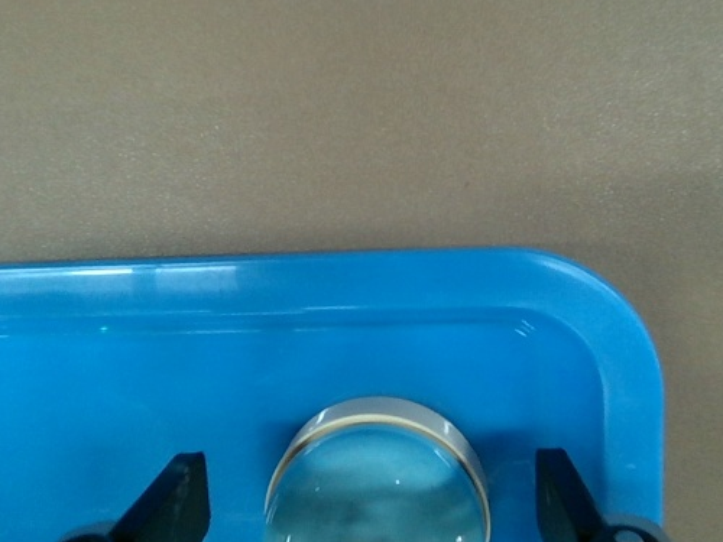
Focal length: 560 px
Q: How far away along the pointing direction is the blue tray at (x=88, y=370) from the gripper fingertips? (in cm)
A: 1
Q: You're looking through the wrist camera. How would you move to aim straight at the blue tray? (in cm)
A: 9 to the left and 2 up
